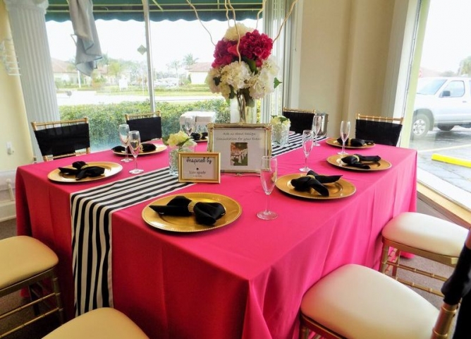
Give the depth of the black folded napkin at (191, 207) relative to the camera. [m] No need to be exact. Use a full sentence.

From the viewpoint of this photo, the black folded napkin at (191, 207) is 1.36 m away.

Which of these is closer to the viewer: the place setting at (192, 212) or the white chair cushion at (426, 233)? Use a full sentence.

From the camera's viewpoint, the closer of the place setting at (192, 212) and the white chair cushion at (426, 233) is the place setting.

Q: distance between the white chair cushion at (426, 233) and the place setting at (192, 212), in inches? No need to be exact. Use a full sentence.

The distance of the white chair cushion at (426, 233) from the place setting at (192, 212) is about 47 in.

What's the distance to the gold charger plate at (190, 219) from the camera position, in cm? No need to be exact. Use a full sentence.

The depth of the gold charger plate at (190, 219) is 132 cm.

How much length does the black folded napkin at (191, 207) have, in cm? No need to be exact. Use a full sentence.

Along its longest axis, the black folded napkin at (191, 207) measures 25 cm.

